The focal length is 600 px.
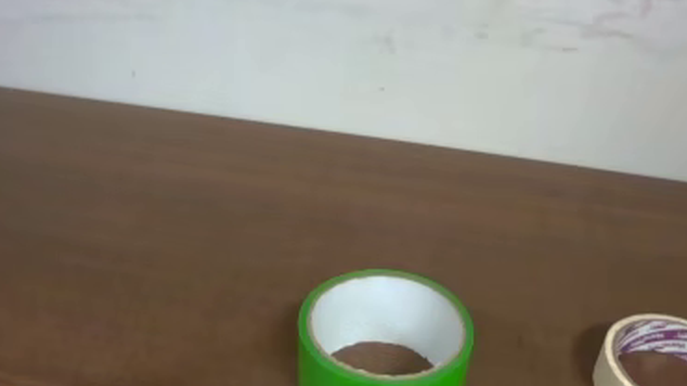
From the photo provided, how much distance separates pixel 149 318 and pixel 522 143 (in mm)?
401

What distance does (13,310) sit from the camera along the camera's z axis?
0.38m

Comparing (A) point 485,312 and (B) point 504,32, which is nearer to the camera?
(A) point 485,312

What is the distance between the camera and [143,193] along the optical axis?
51.1cm

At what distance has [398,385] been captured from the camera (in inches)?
10.47

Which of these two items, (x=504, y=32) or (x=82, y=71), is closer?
(x=504, y=32)

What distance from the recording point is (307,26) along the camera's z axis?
60.4cm

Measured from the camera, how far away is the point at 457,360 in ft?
0.91

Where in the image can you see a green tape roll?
(385, 366)

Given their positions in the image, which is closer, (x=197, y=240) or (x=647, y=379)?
(x=647, y=379)

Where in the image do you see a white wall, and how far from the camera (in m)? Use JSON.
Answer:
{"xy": [400, 17], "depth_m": 0.579}

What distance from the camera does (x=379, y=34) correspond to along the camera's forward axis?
59.0 cm

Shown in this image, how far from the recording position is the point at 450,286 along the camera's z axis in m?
0.41

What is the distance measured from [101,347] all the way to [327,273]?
0.15 m

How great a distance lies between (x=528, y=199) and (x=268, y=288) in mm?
259

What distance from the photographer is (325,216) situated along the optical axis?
1.605ft

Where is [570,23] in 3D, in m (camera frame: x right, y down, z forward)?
(0.208, -0.155, 0.546)

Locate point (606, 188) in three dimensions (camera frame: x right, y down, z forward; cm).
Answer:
(25.2, -0.5, 56.0)

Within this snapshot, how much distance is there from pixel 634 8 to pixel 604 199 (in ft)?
0.56

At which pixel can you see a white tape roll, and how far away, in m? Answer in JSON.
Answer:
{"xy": [678, 383], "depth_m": 0.337}
